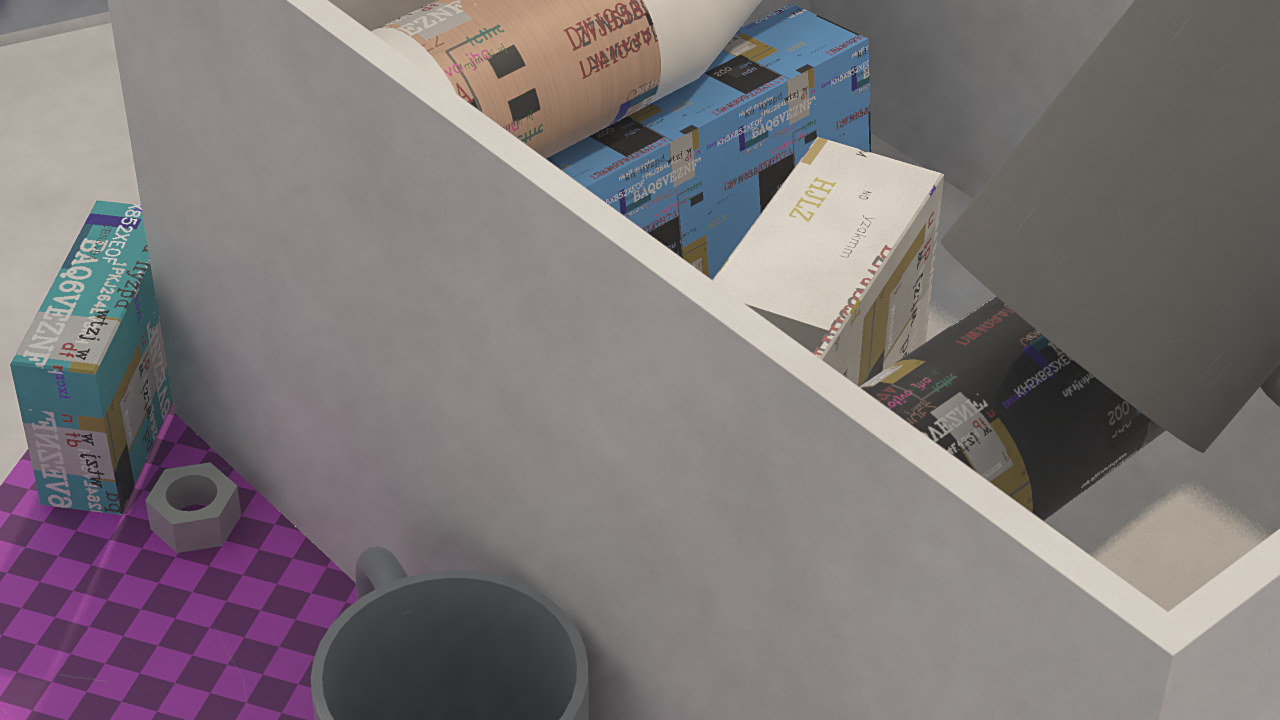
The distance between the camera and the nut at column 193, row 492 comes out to 0.823 meters.
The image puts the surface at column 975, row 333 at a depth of 0.695 meters.
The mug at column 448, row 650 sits 0.719 meters from the camera.
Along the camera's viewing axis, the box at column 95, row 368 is 0.782 meters out.
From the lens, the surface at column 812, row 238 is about 0.779 meters away.
